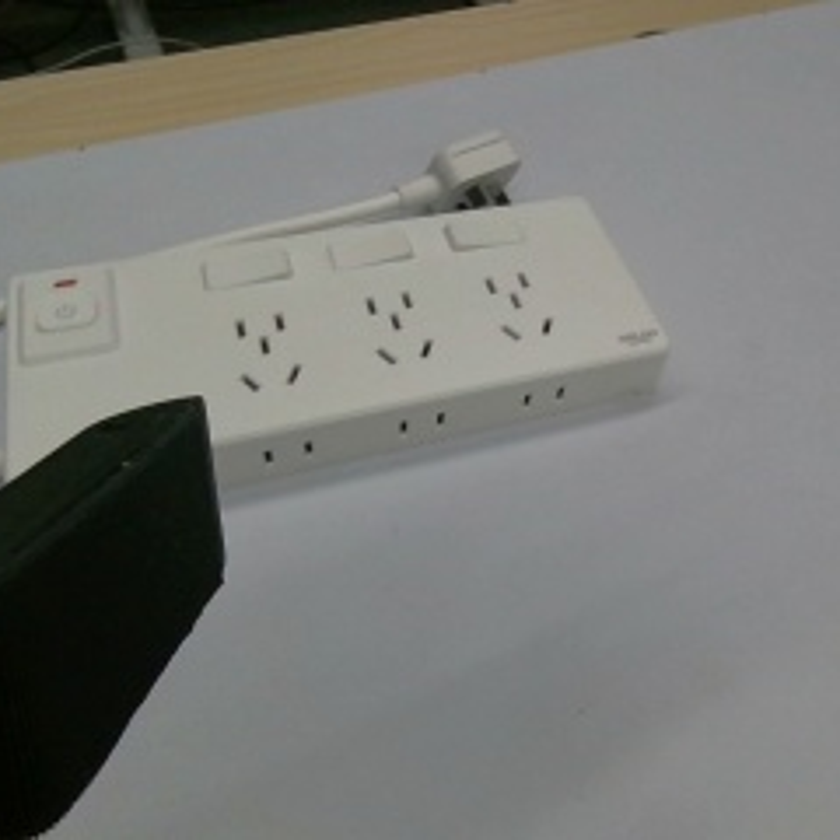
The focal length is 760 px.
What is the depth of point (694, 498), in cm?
26.4
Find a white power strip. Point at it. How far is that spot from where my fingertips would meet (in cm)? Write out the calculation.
Where the fingertips would meet: at (593, 434), depth ≈ 11.2 cm
White power strip: at (383, 337), depth ≈ 25.8 cm
Forward = object depth - fingertip depth = 25.8 - 11.2 = 14.6 cm
Right of the fingertips ≈ -5.8 cm
Down from the fingertips ≈ -3.0 cm
Distance = √(forward² + right² + down²) = √(14.6² + (-5.8)² + (-3.0)²) = 16.0 cm
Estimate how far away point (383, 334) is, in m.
0.259
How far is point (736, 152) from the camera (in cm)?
38.8
